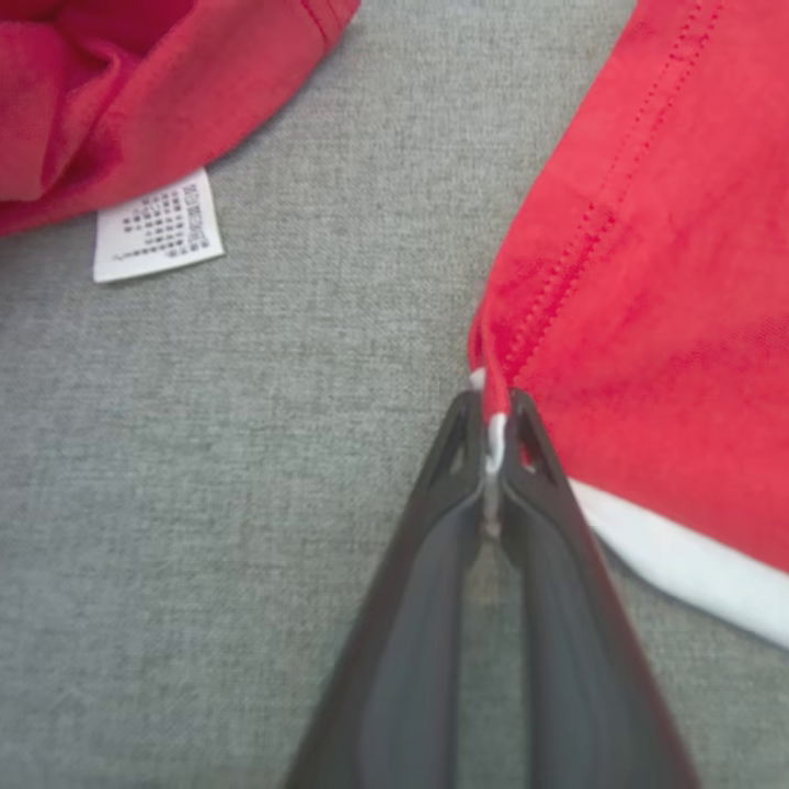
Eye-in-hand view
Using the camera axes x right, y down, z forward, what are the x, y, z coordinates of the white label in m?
(-0.069, -0.031, 0.115)
